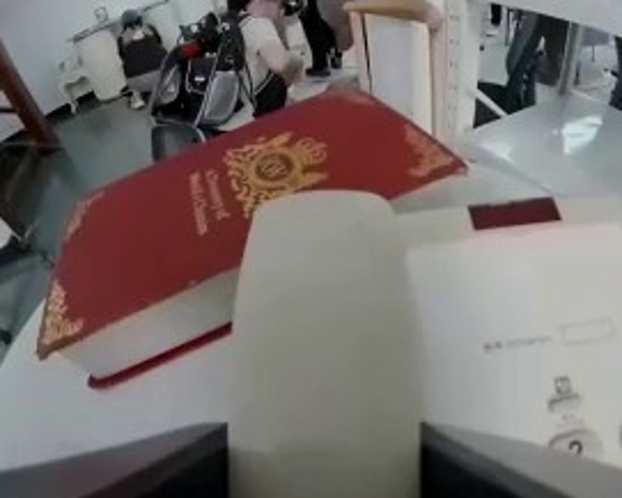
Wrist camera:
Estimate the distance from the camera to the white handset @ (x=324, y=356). 0.086 m.
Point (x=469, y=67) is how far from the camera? 0.817 m.
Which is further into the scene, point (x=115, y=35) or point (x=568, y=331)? Point (x=115, y=35).
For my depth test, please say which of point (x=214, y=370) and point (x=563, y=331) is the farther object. Point (x=214, y=370).
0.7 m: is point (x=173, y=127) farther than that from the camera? Yep.
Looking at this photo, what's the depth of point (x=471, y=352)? 0.107 m.
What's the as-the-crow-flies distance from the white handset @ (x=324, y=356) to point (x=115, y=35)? 4.107 m.
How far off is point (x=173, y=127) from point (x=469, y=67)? 0.977 m.
